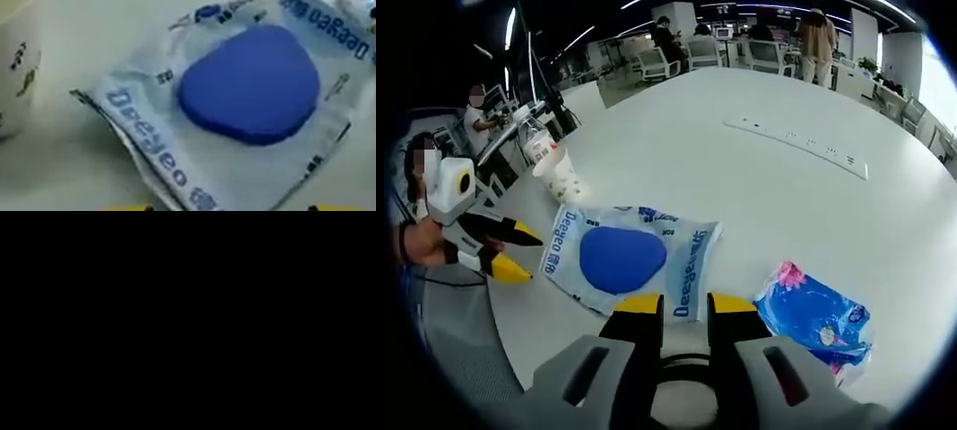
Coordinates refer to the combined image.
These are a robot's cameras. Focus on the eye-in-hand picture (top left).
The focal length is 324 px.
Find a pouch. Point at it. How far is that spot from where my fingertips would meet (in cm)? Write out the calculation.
Where the fingertips would meet: pixel (224, 192), depth ≈ 12.4 cm
Pouch: pixel (210, 181), depth ≈ 15.5 cm
Forward = object depth - fingertip depth = 15.5 - 12.4 = 3.1 cm
Right of the fingertips ≈ -0.8 cm
Down from the fingertips ≈ 0.6 cm
Straight-line distance = sqrt(forward^2 + right^2 + down^2) = sqrt(3.1^2 + (-0.8)^2 + 0.6^2) = 3.3 cm
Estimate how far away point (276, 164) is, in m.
0.176
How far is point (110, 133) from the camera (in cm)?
15.8
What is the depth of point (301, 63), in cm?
22.8
